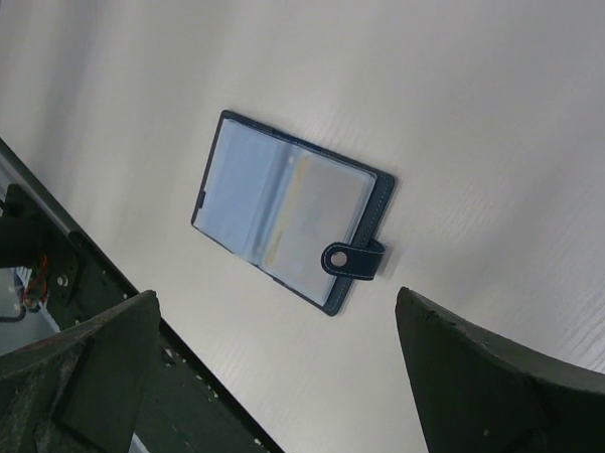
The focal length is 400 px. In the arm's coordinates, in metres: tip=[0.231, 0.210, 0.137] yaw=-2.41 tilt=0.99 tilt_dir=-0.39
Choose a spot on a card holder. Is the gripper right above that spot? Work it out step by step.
Card holder: pixel (283, 201)
Spot straight below the gripper: (389, 273)
Offset right in the image: about -0.078 m
Offset up in the image: about 0.049 m
Image right, in the arm's axes = (cos(yaw), sin(yaw)) = (cos(-2.41), sin(-2.41)) = (-0.744, -0.668)
Image up, in the arm's axes = (-sin(yaw), cos(yaw)) = (0.668, -0.744)
Move = offset right * image right + offset up * image up = -0.078 * (-0.744, -0.668) + 0.049 * (0.668, -0.744) = (0.091, 0.016) m
New position = tip + move = (0.231, 0.210) + (0.091, 0.016) = (0.322, 0.226) m
Distance to move = sqrt(0.091^2 + 0.016^2) = 0.092 m
Lined up (within 0.02 m)? 0.092 >= 0.02, so no
